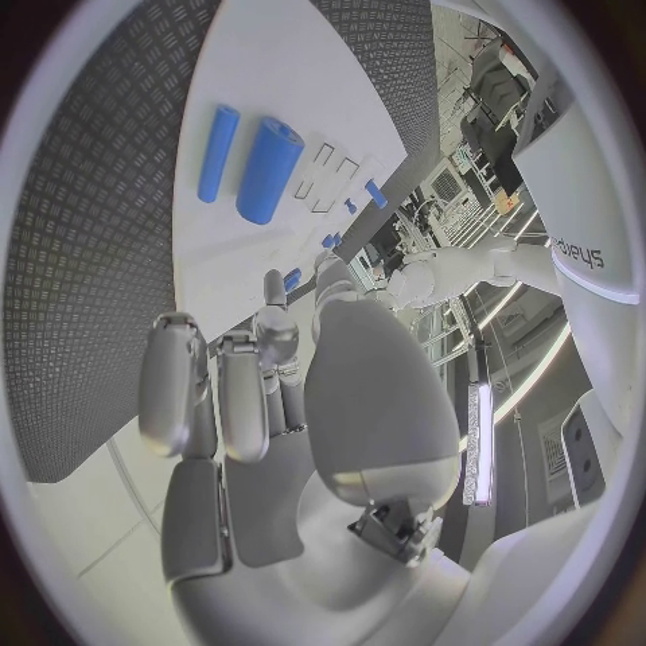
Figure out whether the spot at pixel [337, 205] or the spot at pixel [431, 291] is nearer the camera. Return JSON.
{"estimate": "spot at pixel [337, 205]"}
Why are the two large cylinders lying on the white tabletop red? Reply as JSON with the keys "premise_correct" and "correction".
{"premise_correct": false, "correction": "The two large cylinders on the white tabletop are blue, not red."}
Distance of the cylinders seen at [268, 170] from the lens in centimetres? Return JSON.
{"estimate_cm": 10.1}
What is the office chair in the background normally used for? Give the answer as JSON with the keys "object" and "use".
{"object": "office chair", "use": "sitting on, usually at a desk"}
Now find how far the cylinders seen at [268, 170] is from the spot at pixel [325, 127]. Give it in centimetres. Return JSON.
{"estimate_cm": 8.0}
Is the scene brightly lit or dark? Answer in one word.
Bright
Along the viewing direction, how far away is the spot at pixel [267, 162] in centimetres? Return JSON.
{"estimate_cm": 9.8}
